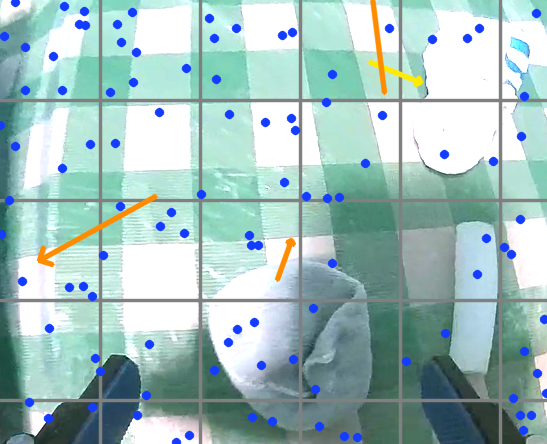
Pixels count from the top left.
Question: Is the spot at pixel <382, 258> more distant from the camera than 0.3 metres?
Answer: No

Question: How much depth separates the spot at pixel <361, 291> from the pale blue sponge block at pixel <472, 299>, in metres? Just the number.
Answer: 0.036

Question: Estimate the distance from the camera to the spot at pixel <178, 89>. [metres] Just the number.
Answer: 0.194

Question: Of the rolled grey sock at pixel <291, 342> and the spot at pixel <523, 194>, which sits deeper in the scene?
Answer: spot at pixel <523, 194>

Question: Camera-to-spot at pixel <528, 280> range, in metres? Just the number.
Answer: 0.176

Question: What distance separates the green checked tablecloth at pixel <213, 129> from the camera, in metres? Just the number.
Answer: 0.190

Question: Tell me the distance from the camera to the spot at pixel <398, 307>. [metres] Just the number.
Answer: 0.170

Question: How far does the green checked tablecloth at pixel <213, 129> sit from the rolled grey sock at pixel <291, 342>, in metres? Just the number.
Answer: 0.111

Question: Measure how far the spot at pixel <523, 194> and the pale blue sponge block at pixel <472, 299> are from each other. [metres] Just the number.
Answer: 0.075

